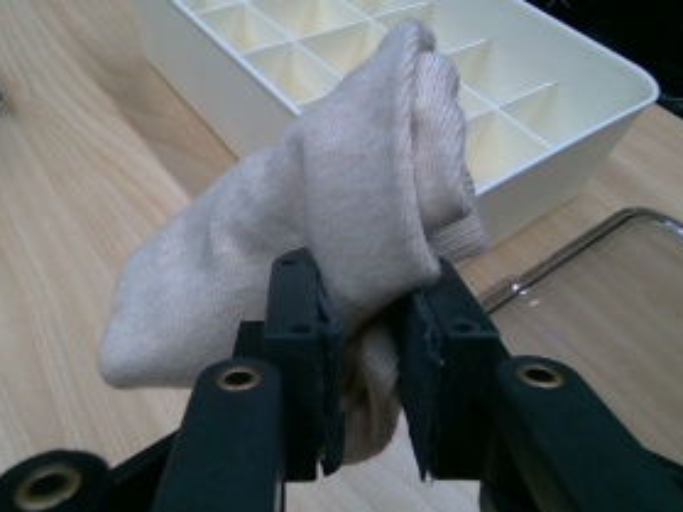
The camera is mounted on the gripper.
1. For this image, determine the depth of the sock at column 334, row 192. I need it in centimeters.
8.8 centimeters from the camera.
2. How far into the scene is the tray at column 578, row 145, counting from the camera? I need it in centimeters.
Somewhere near 26.2 centimeters.
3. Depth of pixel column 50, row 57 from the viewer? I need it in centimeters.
Depth: 37.1 centimeters.
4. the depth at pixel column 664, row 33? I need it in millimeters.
About 1694 millimeters.
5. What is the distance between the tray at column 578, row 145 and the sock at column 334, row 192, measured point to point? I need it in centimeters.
I'd say 21.3 centimeters.
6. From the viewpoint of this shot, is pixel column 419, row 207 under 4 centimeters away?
no
